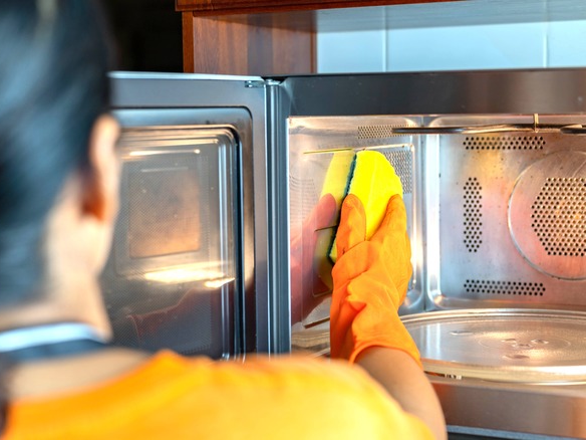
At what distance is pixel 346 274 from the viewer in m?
1.18

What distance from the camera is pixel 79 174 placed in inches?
20.4

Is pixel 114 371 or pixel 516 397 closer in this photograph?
pixel 114 371

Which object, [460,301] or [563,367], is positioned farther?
[460,301]

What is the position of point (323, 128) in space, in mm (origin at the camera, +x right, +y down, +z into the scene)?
(38, -115, 1177)

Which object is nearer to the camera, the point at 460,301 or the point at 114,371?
the point at 114,371

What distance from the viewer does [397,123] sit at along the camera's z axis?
1.29m

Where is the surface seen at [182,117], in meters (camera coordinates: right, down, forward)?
(-0.11, -0.11, 0.97)

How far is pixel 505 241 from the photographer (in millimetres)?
1349

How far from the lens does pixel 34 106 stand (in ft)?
1.58

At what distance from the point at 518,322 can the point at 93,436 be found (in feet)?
3.04

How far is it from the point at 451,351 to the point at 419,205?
0.27m

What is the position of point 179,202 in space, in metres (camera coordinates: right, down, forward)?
(-0.13, -0.02, 1.04)

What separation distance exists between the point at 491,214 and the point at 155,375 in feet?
2.99

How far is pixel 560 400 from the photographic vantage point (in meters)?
0.98

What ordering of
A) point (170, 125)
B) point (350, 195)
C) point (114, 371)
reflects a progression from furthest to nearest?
1. point (350, 195)
2. point (170, 125)
3. point (114, 371)

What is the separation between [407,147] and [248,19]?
0.30m

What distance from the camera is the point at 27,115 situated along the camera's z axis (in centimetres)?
48

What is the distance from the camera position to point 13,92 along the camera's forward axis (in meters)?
0.48

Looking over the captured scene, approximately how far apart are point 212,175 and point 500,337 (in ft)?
1.54

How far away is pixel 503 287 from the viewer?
1.35 meters

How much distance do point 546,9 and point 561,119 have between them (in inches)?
6.1

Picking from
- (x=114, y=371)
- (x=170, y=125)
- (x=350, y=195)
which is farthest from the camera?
(x=350, y=195)
